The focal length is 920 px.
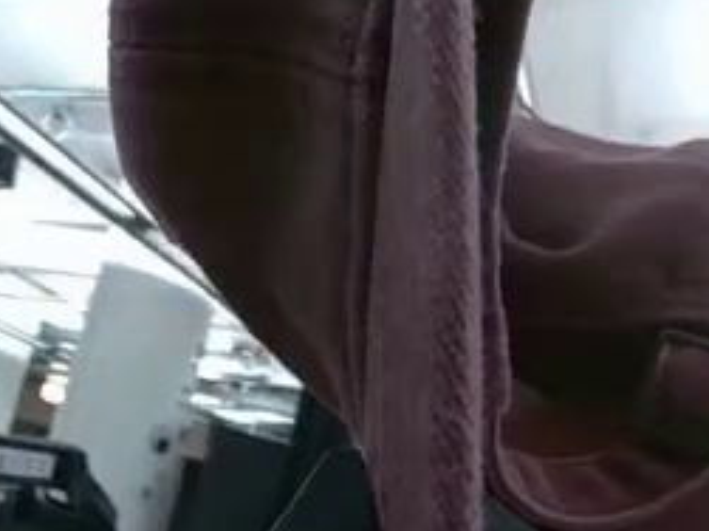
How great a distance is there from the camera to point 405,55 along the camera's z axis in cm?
8.7

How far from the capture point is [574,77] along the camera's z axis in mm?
3529

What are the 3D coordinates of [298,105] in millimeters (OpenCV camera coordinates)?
(-7, -18, 107)

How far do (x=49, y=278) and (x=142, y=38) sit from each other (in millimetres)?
4833

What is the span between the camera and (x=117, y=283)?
4437mm

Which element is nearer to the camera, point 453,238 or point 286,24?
point 453,238

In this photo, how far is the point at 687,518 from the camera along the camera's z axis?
0.512ft

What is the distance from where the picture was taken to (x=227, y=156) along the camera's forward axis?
112 millimetres

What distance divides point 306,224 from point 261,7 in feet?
0.083

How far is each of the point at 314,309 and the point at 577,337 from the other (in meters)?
0.068

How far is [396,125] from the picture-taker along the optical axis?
0.088m

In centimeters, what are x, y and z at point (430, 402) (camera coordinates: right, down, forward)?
(0.6, 1.2, 7.8)

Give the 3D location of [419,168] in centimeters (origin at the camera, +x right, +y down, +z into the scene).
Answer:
(0.6, -0.9, 8.3)

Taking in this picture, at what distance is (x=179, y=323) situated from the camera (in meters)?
4.577

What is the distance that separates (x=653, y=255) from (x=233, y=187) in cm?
8.4

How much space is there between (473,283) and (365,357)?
0.059 ft

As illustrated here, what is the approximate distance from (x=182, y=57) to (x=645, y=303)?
9.2 centimetres

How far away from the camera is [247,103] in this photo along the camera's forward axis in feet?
0.360

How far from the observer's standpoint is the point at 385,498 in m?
0.084
